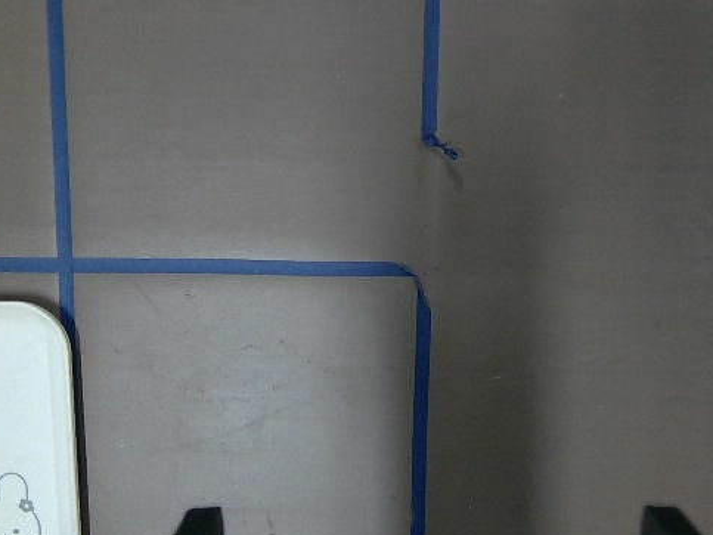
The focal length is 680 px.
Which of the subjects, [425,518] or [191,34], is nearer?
[191,34]

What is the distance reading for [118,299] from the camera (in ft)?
1.523

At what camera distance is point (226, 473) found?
0.479 meters

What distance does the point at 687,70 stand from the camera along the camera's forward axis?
1.435 ft

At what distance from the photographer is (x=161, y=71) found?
0.444m

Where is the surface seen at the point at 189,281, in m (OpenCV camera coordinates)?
(-0.111, 0.009, 0.462)

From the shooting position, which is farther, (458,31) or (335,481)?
(335,481)

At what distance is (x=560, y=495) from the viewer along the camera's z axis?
18.77 inches

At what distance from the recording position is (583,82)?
1.440 ft

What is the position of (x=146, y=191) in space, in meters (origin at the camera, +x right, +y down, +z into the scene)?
(-0.137, -0.050, 0.454)

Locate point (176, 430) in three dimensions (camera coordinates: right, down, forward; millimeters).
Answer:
(-124, 112, 475)

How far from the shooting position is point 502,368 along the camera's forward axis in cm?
46.5

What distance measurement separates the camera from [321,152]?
1.472ft

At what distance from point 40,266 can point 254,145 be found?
0.164 metres

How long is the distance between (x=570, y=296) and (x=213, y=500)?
285 millimetres

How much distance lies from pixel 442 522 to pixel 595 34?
1.138 ft

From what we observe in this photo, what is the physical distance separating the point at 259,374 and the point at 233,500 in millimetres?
93

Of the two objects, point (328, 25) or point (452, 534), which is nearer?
point (328, 25)

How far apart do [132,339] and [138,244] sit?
6.4cm

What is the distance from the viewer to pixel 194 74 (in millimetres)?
444

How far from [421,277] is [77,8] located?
0.914ft
